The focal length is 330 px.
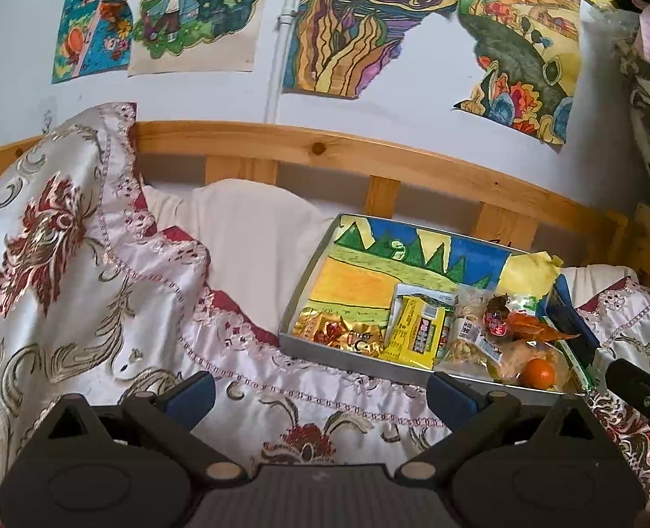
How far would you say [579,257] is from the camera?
518 millimetres

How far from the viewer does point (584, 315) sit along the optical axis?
1.181 feet

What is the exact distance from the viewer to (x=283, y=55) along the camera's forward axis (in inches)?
18.38

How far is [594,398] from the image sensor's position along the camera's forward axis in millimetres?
264

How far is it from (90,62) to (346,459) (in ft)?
2.606

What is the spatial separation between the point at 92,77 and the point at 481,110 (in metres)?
0.741

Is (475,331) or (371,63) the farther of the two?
(371,63)

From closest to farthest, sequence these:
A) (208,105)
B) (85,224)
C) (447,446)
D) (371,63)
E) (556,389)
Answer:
(447,446)
(556,389)
(85,224)
(371,63)
(208,105)

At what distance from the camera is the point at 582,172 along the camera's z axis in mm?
493

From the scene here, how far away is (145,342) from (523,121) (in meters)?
0.643

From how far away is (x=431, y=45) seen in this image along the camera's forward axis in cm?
44.5

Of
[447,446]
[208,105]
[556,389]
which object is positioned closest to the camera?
[447,446]

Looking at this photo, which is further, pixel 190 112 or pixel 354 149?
pixel 190 112

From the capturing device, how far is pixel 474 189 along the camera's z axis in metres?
0.473

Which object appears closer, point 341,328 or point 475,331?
point 475,331

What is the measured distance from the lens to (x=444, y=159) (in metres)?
0.459

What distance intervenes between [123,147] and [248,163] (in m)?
0.195

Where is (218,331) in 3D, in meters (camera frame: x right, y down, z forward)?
(-0.108, 0.067, 0.319)

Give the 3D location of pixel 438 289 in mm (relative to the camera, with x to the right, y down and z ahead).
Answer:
(147, 32, 415)

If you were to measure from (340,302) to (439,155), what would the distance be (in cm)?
26.9

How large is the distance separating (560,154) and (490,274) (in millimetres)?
311

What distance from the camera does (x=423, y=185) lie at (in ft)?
1.574

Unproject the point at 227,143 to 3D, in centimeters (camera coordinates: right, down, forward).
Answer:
(-14.9, -18.9, 47.6)
